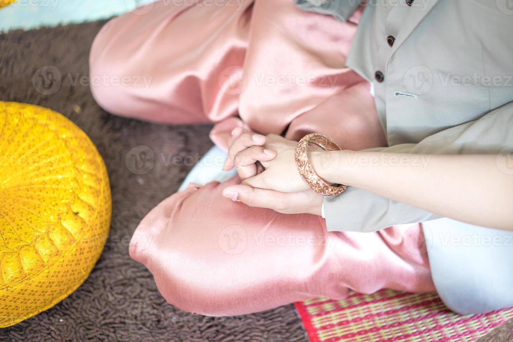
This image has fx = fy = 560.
the gold bangle bracelet camera depth = 70 cm
the gold bangle bracelet grasp width = 8 cm
